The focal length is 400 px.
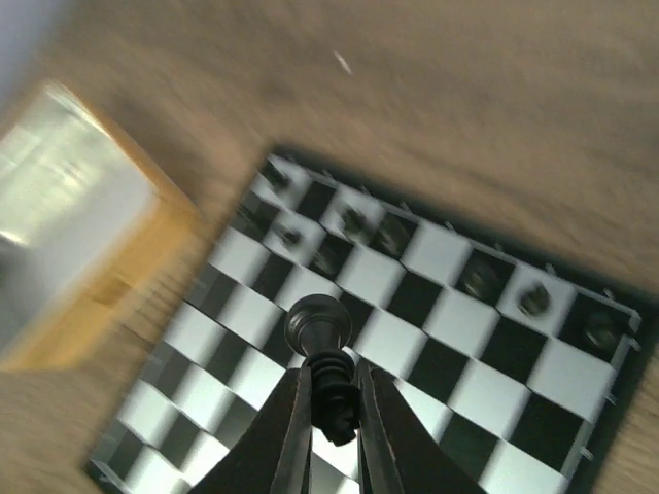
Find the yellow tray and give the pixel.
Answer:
(93, 258)

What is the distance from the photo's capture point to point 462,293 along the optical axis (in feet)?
0.803

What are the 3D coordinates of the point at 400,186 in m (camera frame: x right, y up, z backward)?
(0.053, 0.044, -0.294)

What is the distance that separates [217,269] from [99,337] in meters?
0.127

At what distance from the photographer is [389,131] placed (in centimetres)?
30.9

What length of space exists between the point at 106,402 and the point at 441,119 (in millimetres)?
339

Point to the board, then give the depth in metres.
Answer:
[463,340], 0.238 metres

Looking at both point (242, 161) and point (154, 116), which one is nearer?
point (242, 161)

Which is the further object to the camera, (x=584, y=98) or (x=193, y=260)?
(x=193, y=260)

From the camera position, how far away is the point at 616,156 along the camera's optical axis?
0.846 feet

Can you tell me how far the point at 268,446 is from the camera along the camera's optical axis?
0.194 feet

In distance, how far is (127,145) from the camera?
13.16 inches

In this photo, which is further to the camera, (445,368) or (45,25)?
(45,25)

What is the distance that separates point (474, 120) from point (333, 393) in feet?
0.864

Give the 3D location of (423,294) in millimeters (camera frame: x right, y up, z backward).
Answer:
(60, -30, -251)

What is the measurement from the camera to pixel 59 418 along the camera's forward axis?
321 millimetres

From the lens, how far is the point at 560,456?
209 mm

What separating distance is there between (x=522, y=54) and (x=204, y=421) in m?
0.348

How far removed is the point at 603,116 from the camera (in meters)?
0.267
